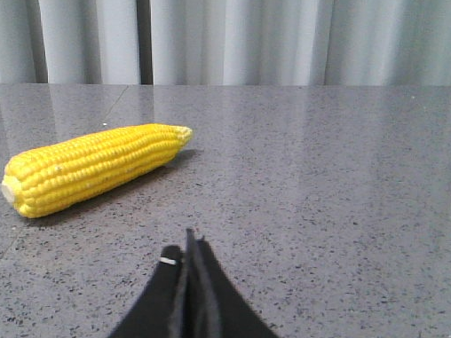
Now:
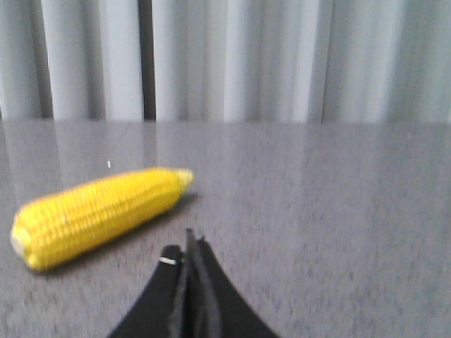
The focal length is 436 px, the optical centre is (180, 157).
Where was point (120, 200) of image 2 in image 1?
[115, 152]
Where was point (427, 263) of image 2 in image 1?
[434, 212]
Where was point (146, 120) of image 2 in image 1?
[143, 85]
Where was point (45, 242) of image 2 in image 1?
[37, 190]
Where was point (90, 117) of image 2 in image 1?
[86, 82]
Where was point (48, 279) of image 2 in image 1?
[41, 227]
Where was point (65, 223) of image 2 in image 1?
[58, 171]
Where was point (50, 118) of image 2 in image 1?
[45, 83]
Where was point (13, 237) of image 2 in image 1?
[3, 185]
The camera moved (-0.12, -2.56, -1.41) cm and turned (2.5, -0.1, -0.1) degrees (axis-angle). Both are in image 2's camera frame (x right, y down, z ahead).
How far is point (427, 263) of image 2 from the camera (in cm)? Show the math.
Same point in image 1: (434, 212)
Lens distortion: small
With the camera's turn undone = (434, 212) rotated by (-2.5, 0.1, 0.1) degrees = (437, 232)
Shift in y = 232 - 263 = -31 px
Pixels from centre = 232 - 157 = 75 px
Depth = (focal length * move down - pixels from centre * move ahead) / shift = (436 * (-2.56) - 75 * (-1.41)) / (-31) = (-1116.16 - (-105.75)) / (-31) = -1010.41 / (-31) = 32.6 cm
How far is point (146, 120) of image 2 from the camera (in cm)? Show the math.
Same point in image 1: (143, 85)
Lens distortion: small
With the camera's turn undone = (143, 85) rotated by (-2.5, 0.1, 0.1) degrees = (144, 104)
Shift in y = 104 - 120 = -16 px
Pixels from centre = 104 - 157 = -53 px
Depth = (focal length * move down - pixels from centre * move ahead) / shift = (436 * (-2.56) - (-53) * (-1.41)) / (-16) = (-1116.16 - 74.73) / (-16) = -1190.89 / (-16) = 74.4 cm
